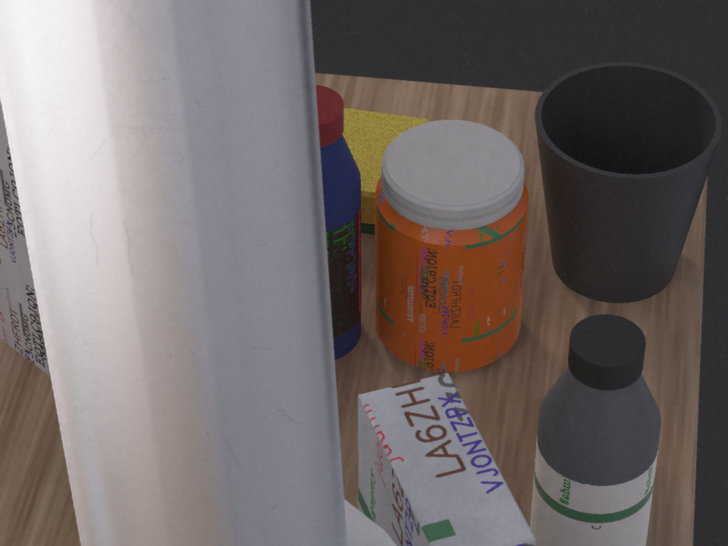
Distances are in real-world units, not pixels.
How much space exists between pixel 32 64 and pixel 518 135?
0.705 meters

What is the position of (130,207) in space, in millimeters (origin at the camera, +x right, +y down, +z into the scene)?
(-56, -16, 535)

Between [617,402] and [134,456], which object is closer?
[134,456]

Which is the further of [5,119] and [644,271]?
[644,271]

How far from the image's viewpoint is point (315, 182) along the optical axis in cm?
57.1

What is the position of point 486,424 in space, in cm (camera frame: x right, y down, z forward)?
(5.7, 7.1, 104.6)

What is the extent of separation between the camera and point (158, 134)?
0.522m

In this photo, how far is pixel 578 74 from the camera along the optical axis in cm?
109.5

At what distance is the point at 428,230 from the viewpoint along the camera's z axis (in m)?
1.010

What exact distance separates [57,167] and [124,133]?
0.078ft

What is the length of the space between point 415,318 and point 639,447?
17.9cm

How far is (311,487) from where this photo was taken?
0.620 m

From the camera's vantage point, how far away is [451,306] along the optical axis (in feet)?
3.393

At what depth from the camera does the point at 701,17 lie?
2684 mm

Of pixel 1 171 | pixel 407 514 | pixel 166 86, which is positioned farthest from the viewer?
pixel 1 171

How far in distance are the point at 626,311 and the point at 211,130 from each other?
23.73 inches

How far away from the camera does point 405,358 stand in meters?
1.066
